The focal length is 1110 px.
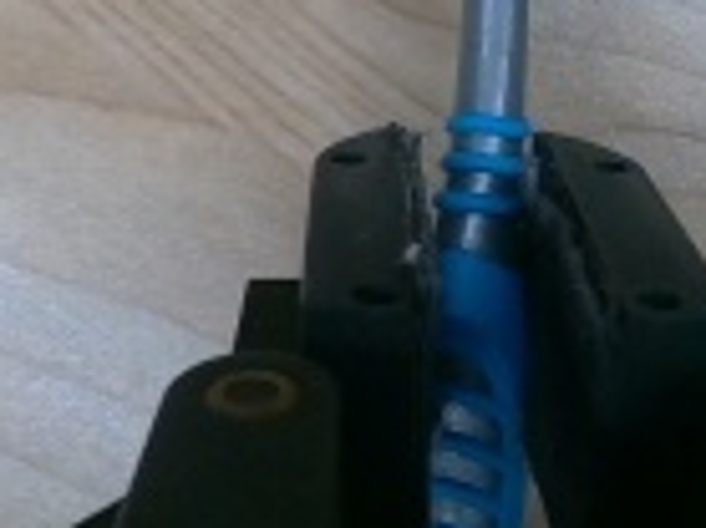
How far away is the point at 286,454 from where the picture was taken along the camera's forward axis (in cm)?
6.9

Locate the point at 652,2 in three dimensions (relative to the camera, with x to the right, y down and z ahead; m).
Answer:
(0.034, -0.029, 0.121)

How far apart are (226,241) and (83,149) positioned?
19mm

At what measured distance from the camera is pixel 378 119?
124mm

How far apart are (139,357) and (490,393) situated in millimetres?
49

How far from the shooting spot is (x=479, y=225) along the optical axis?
0.094m

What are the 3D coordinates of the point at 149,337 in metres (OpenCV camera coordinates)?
(-0.023, 0.008, 0.128)

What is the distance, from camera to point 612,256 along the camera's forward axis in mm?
82

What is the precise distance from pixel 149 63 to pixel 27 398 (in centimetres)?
4.1

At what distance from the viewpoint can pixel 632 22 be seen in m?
0.121

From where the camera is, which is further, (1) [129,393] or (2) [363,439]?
(1) [129,393]

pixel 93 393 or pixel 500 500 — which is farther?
pixel 93 393

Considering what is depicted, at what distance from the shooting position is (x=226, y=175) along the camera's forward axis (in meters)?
0.126

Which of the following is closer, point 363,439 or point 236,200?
point 363,439

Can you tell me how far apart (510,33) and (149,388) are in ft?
0.201

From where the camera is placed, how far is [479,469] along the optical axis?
9.6cm

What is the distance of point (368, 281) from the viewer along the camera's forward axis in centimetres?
8.1

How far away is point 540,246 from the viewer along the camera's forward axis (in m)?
0.093

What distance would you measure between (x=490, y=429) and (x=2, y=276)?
6.3 centimetres

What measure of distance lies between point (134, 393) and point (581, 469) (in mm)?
63

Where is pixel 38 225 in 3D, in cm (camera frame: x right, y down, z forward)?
(-3.6, -0.4, 12.8)
